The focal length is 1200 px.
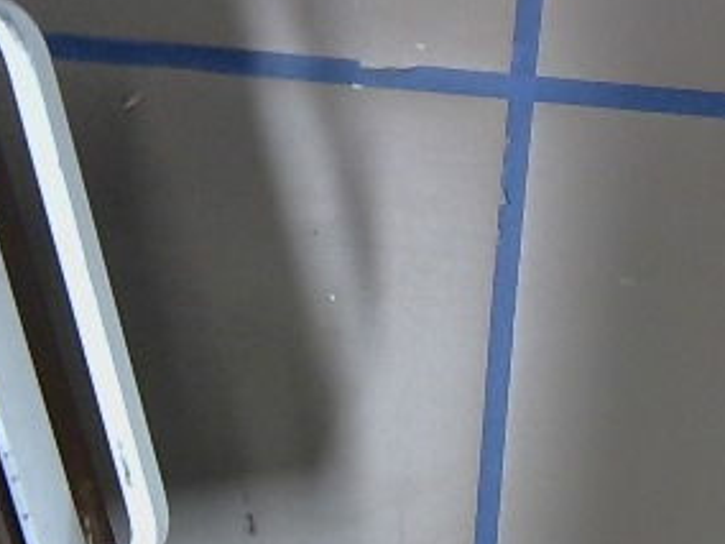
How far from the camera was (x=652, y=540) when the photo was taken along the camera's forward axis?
0.50m

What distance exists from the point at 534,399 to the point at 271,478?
4.63 inches

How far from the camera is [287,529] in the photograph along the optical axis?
52.2cm

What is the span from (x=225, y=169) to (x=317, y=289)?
0.06m

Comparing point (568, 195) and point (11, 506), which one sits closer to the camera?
point (11, 506)

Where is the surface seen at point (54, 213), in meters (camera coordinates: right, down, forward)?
(-0.080, -0.015, 0.333)

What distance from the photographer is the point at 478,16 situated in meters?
0.46

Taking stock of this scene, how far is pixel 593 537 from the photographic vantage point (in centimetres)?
50.0

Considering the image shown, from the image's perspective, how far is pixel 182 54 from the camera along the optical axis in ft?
1.58

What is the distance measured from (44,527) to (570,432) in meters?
0.23

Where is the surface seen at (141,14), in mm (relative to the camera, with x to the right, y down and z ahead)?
(-82, -97, 480)

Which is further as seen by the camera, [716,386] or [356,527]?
[356,527]

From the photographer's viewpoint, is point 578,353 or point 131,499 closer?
point 131,499

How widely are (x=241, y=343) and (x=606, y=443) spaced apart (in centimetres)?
15.6

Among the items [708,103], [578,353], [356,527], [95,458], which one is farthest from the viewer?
[356,527]

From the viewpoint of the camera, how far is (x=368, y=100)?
18.62 inches

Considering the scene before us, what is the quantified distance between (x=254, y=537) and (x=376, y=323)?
11.2 centimetres

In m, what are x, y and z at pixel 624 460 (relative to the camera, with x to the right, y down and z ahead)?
(0.109, 0.079, 0.490)

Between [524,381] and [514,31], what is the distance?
0.460 feet

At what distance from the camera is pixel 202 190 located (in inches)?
19.38

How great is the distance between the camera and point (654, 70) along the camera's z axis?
1.482ft

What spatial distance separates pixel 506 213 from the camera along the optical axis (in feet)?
1.55

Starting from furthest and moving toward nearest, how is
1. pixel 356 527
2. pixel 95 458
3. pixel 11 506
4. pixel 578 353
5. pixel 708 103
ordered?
pixel 356 527 → pixel 578 353 → pixel 708 103 → pixel 95 458 → pixel 11 506
